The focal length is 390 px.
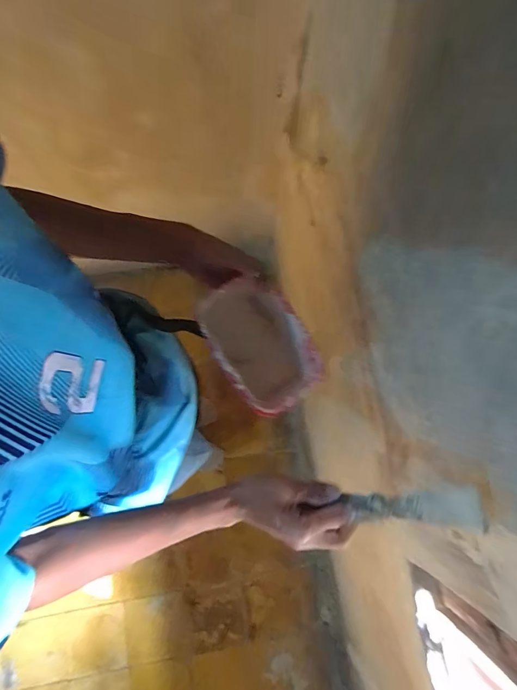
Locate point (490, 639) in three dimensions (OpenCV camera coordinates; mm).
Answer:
(297, 376, 494)

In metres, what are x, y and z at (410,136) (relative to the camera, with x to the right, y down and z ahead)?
(0.170, -0.233, 0.432)

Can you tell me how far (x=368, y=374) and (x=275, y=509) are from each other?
0.36m

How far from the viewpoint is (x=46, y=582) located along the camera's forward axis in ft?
1.29

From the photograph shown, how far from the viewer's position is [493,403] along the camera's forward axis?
0.35 meters

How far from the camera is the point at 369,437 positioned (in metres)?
0.74

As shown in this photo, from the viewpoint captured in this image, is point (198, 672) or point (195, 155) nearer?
point (195, 155)

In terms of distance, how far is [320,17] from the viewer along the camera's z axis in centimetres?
67.9

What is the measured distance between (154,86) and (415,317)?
2.488 ft

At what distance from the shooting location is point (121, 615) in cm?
132.3

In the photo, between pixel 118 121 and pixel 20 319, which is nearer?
pixel 20 319

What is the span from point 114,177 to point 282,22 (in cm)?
53.3

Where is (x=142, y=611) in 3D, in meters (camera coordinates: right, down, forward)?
(-0.398, 0.915, 1.328)

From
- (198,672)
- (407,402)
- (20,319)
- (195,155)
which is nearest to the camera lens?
(20,319)

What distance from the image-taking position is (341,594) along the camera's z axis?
50.60 inches

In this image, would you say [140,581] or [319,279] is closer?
[319,279]

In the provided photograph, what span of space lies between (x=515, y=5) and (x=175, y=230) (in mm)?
354

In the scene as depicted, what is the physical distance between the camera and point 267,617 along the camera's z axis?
52.66 inches

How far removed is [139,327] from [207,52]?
0.63 meters

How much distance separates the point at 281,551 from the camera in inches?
54.76

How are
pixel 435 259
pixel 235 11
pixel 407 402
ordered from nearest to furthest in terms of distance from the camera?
pixel 435 259, pixel 407 402, pixel 235 11

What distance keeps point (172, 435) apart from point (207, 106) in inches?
29.71

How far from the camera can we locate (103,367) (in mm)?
398
